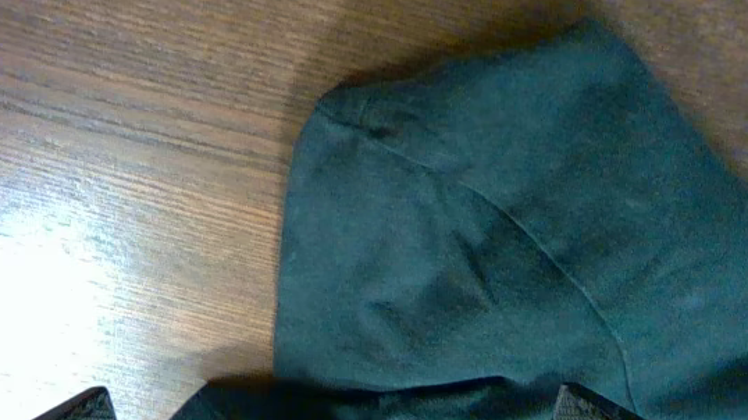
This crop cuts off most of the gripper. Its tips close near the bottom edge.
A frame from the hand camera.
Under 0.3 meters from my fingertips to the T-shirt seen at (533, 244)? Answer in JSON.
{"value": true}
